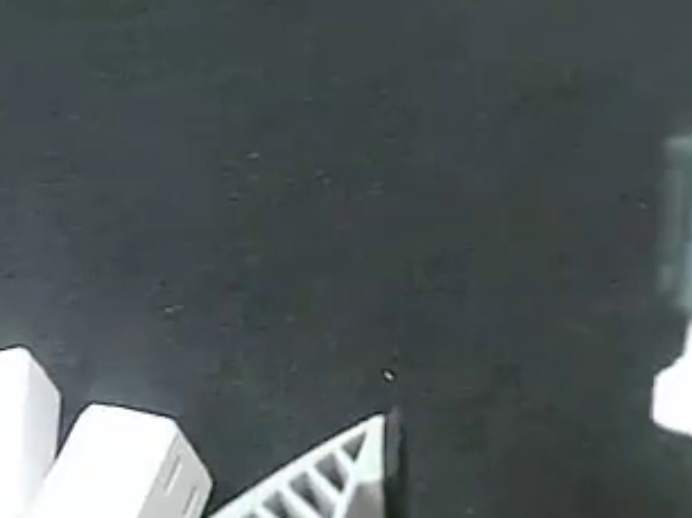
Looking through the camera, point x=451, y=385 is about two hundred thirty-five millimetres away.
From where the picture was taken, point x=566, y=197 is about two hundred sixty-six millimetres away.
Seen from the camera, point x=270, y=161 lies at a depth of two hundred ninety-five millimetres.
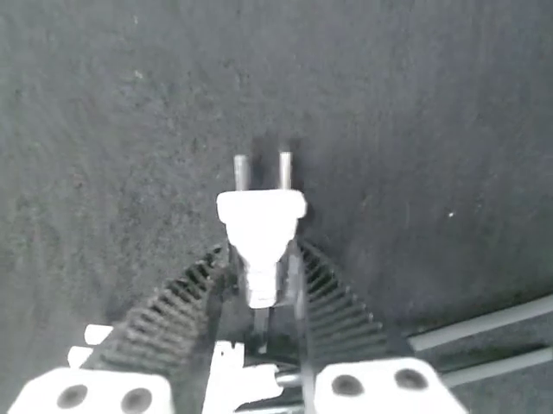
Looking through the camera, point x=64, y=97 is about one hundred fifteen millimetres away.
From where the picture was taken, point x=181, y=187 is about one hundred twenty-two millimetres away.
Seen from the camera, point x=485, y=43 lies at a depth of one hundred three millimetres.
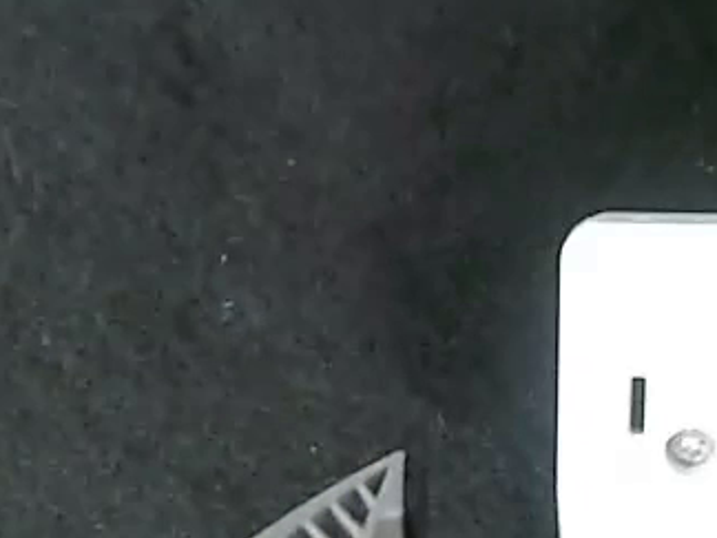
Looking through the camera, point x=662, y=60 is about one hundred twenty-three millimetres away.
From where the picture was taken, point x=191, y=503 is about one hundred fifty millimetres away.
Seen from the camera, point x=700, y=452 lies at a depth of one hundred nine millimetres.
